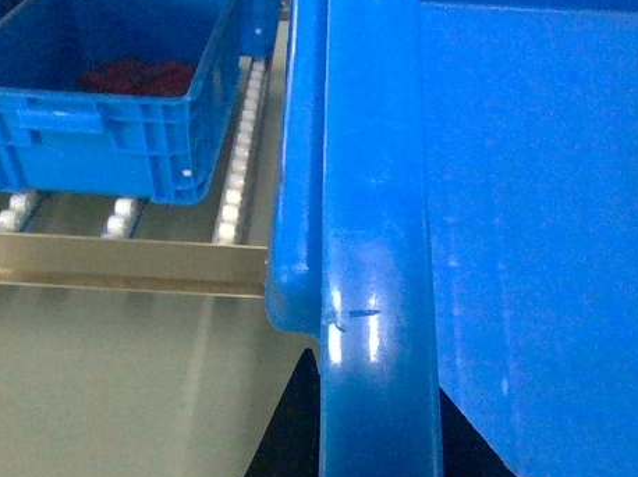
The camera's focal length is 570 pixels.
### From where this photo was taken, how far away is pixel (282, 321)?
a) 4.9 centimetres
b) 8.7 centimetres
b

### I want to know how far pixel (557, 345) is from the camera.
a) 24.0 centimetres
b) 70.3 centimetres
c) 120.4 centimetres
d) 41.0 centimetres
a

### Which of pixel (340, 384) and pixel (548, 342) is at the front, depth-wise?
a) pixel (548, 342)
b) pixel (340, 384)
b

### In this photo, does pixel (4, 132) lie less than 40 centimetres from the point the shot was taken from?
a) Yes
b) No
b

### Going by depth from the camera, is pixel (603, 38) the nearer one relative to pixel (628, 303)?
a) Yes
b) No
b

